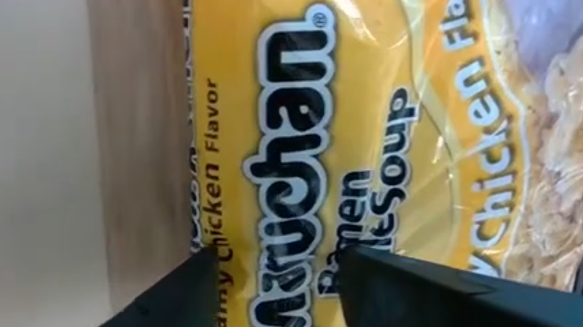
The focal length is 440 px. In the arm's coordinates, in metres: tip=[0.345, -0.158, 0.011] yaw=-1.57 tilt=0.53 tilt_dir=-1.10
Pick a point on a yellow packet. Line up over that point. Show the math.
Yellow packet: at (349, 106)
Going straight down, the gripper lands at: (277, 268)
Offset right in the picture ≈ 0.007 m
Offset up in the picture ≈ 0.038 m
Picture right, in the arm's axes = (cos(yaw), sin(yaw)) = (cos(-1.57), sin(-1.57)) = (0.001, -1.000)
Picture up, in the arm's axes = (-sin(yaw), cos(yaw)) = (1.000, 0.001)
Move = offset right × picture right + offset up × picture up = 0.007 × (0.001, -1.000) + 0.038 × (1.000, 0.001) = (0.038, -0.007) m
New position = tip + move = (0.345, -0.158) + (0.038, -0.007) = (0.383, -0.165) m
Distance to move = √(0.038² + (-0.007)²) = 0.039 m
Lined up before the move (within 0.02 m)? 0.039 ≥ 0.02, so no
